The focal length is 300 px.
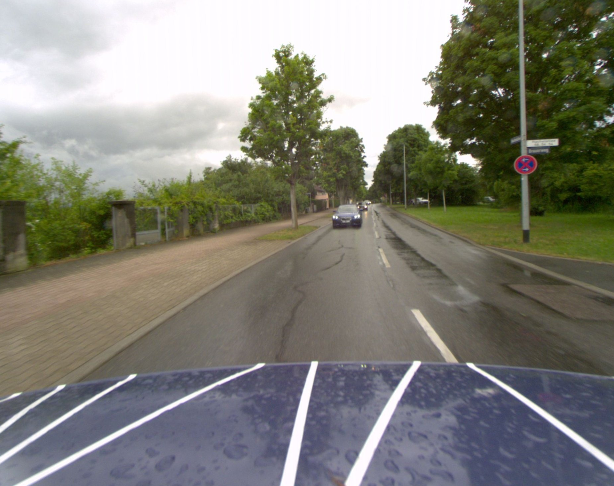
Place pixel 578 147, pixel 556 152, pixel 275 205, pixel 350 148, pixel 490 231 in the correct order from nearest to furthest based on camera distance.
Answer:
pixel 578 147 → pixel 556 152 → pixel 490 231 → pixel 275 205 → pixel 350 148

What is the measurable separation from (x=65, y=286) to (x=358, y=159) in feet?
130

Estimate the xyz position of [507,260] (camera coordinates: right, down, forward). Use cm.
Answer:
(551, 45, 823)

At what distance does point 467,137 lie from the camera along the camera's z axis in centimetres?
1145

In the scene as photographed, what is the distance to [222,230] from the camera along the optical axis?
58.6 feet

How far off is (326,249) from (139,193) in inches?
450

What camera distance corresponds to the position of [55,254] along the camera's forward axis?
14401 millimetres

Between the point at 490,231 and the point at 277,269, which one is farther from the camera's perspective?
the point at 490,231

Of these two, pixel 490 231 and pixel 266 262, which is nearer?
pixel 266 262

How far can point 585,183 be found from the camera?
860 inches

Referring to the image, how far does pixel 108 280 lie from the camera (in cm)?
687

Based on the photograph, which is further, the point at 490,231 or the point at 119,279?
the point at 490,231

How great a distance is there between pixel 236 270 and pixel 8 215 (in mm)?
4972

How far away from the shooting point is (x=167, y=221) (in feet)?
40.2

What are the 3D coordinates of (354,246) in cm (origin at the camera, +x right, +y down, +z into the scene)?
(187, 9, 1176)

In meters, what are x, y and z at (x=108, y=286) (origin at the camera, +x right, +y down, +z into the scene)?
(-4.03, 0.85, 6.43)

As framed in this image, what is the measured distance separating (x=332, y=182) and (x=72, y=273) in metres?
28.9

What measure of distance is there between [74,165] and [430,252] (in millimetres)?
16153

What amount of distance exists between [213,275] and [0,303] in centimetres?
355

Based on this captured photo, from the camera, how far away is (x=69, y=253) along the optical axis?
45.0 ft

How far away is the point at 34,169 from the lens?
13.0 meters

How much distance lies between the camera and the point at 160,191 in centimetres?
1639

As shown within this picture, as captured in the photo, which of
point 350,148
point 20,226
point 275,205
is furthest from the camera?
point 350,148
